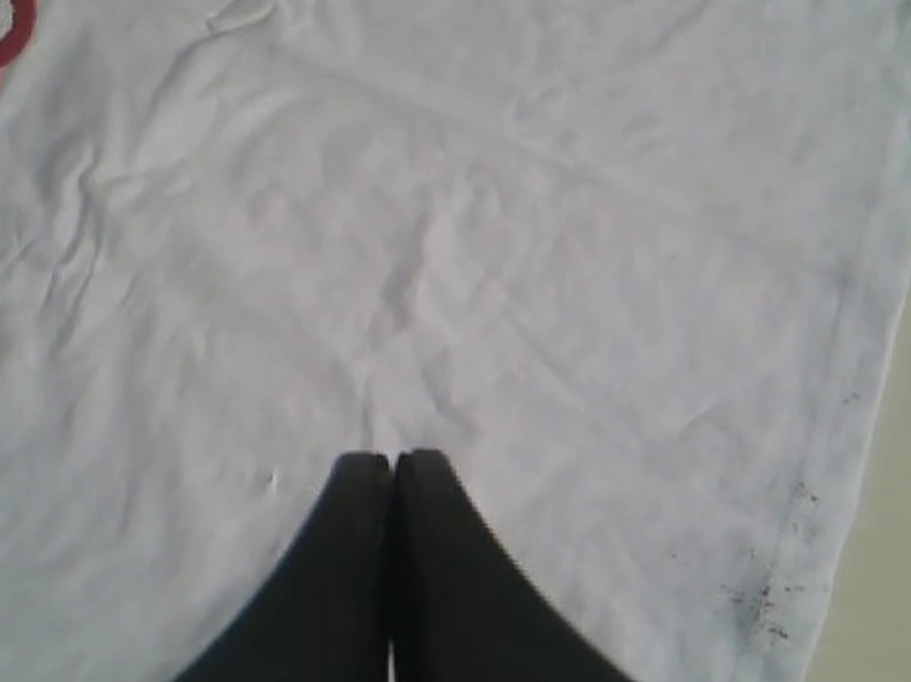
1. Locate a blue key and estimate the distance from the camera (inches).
I'd need a view that shows the blue key, and this one doesn't.
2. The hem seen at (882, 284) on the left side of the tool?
no
